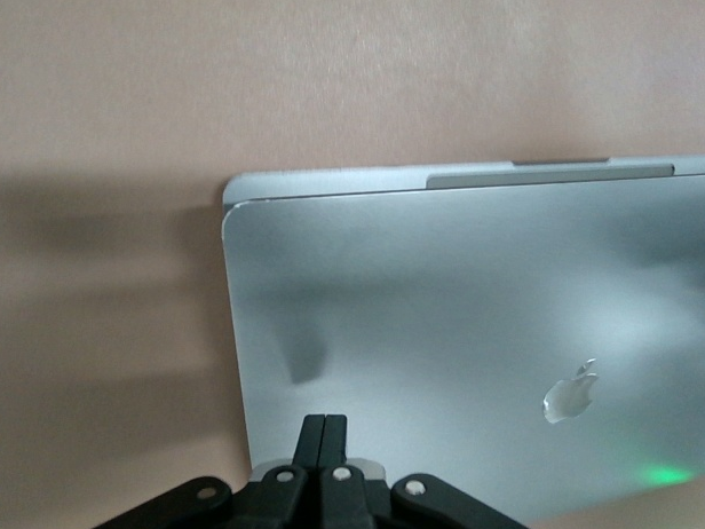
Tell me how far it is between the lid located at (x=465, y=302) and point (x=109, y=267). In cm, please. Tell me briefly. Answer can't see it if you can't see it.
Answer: Estimated: 15 cm.
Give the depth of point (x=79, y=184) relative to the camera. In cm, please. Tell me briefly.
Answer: Close to 15 cm.
